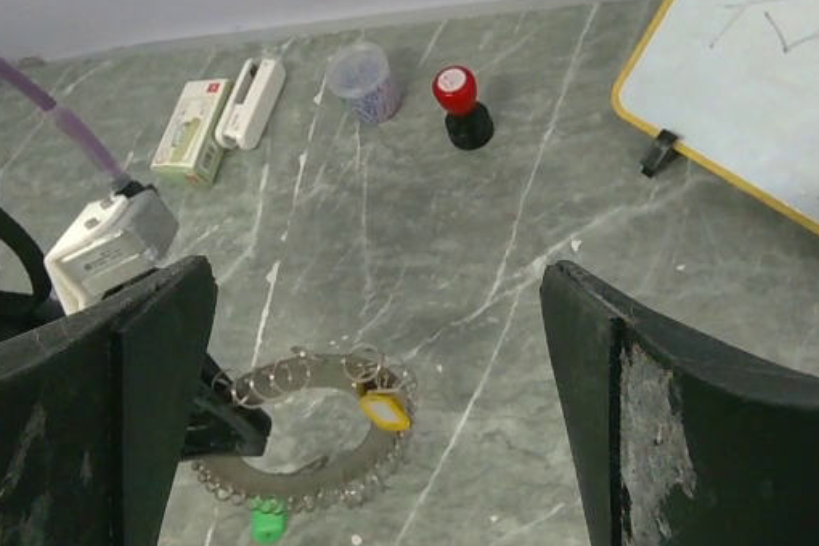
<question>If you read the photo like a line of English text, does the whiteboard seen at (766, 61) come before or after the middle?</question>
<answer>after</answer>
<question>Which way should the whiteboard seen at (766, 61) slide to reach the farther side edge of the photo, right or left?</question>
<answer>left</answer>
